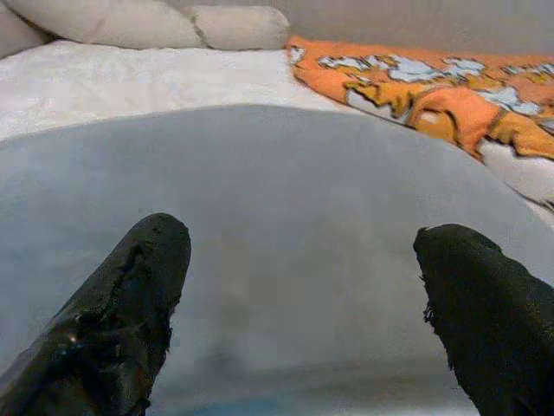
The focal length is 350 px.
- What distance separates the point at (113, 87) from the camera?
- roughly 27.9 inches
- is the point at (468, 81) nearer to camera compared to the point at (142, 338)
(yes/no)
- no
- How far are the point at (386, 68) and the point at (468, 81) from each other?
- roughly 7.0 inches
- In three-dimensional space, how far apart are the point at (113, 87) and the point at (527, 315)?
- roughly 31.1 inches
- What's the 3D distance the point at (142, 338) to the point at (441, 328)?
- roughly 2.8 inches
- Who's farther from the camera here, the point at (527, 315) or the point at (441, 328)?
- the point at (441, 328)
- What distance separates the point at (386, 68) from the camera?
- roughly 32.0 inches
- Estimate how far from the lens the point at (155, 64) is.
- roughly 32.6 inches
